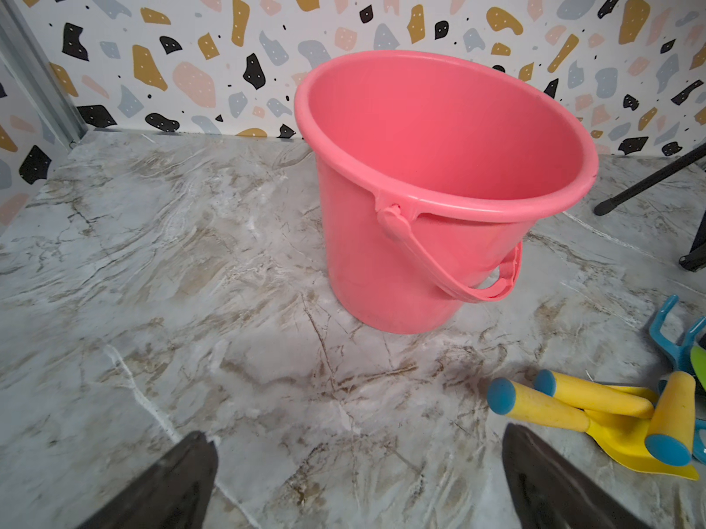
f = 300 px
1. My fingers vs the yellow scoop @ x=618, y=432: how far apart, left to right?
Right: 0.232 metres
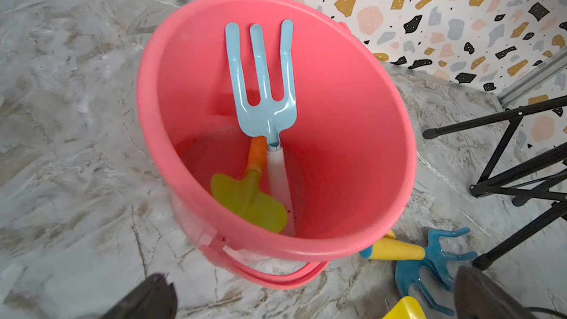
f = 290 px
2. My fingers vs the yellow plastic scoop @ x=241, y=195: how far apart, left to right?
Left: 0.067 metres
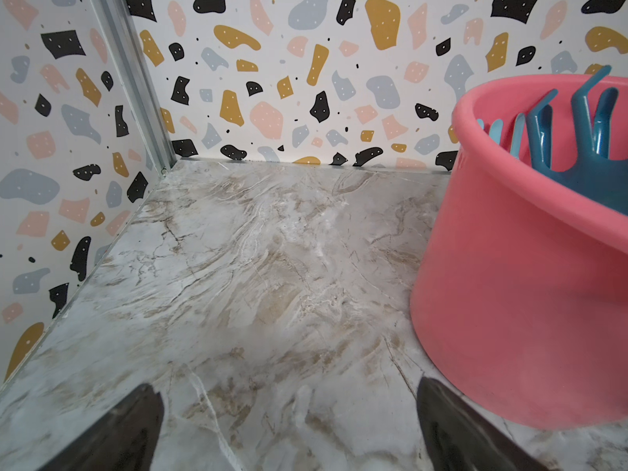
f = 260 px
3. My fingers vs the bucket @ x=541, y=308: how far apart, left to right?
Right: 0.128 metres
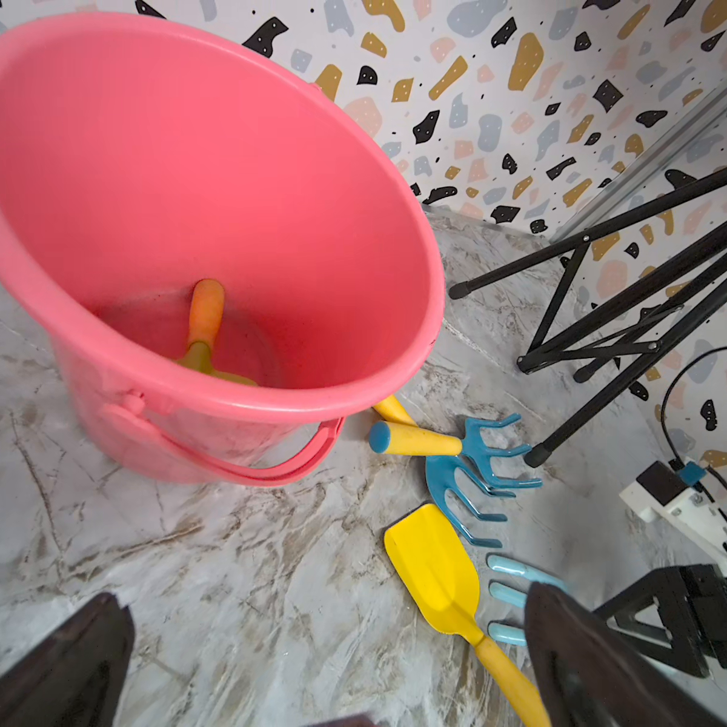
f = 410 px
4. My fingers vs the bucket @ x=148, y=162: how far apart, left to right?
Left: 0.107 metres
